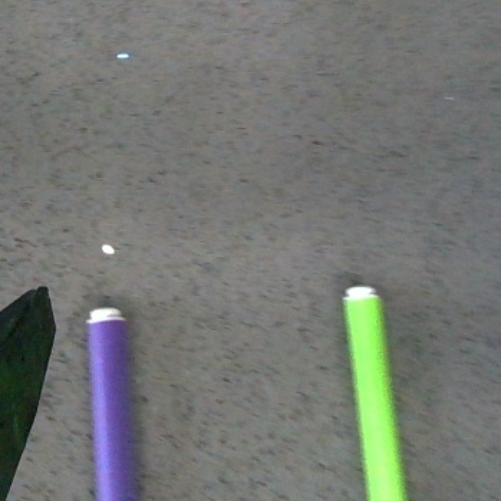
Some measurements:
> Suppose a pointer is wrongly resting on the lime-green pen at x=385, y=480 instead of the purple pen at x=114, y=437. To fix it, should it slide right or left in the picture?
Left.
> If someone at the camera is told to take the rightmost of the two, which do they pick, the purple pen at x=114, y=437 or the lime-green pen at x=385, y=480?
The lime-green pen.
